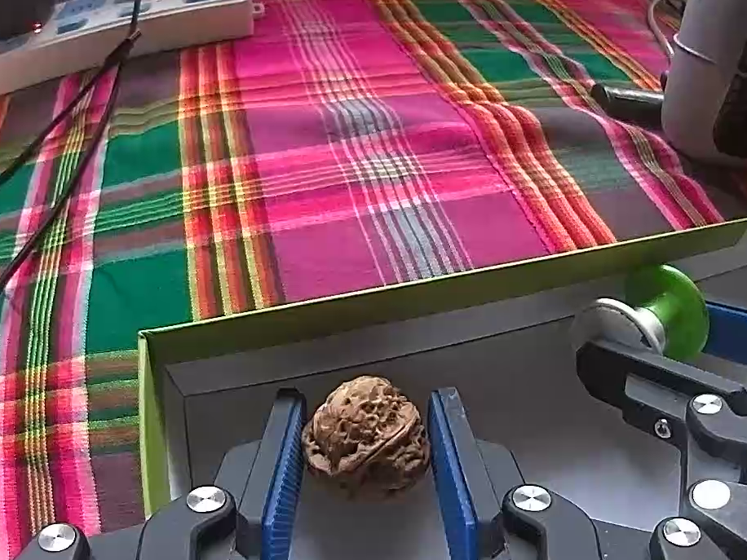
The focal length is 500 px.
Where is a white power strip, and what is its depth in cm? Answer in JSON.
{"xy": [201, 6], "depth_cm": 24.6}
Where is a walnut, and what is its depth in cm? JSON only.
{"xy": [368, 440], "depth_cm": 10.1}
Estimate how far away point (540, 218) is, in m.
0.186
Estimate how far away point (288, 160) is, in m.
0.197
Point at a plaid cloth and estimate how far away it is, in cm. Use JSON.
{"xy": [395, 127], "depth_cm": 21.0}
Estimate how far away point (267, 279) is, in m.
0.161
